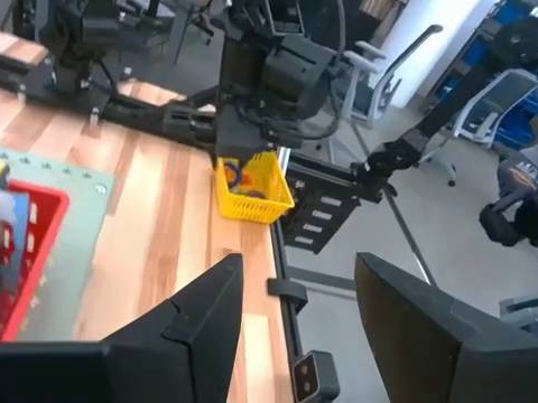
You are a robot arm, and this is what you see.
Query: Would the gripper still be short of the red basket at pixel 49,202 after advancing 26cm in the direction it points?
[a] No
[b] Yes
Result: a
Query: How far left or right should I steer the arm to line up with the red basket at pixel 49,202?
[a] left: 14.5cm
[b] right: 14.5cm
Result: a
Query: Do we move right or left to line up with the yellow basket at pixel 241,207?
[a] right
[b] left
Result: b
